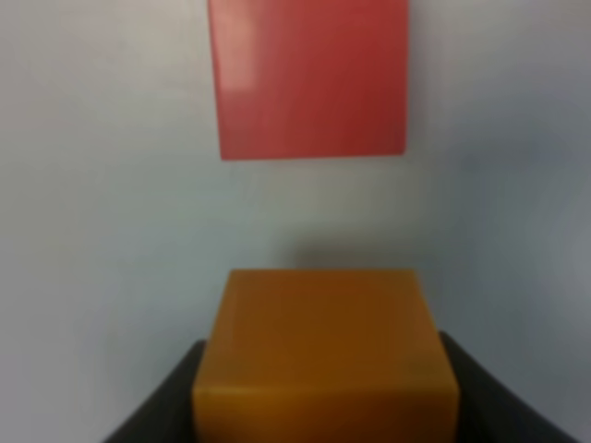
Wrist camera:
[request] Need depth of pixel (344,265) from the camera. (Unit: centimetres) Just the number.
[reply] 17.7
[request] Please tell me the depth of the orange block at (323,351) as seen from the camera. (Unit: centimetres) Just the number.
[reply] 10.9
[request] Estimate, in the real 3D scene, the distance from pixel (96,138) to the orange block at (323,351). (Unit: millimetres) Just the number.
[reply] 100
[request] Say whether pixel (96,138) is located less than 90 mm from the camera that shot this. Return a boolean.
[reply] false
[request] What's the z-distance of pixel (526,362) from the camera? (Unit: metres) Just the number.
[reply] 0.103
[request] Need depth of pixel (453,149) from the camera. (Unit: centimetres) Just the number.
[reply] 16.7
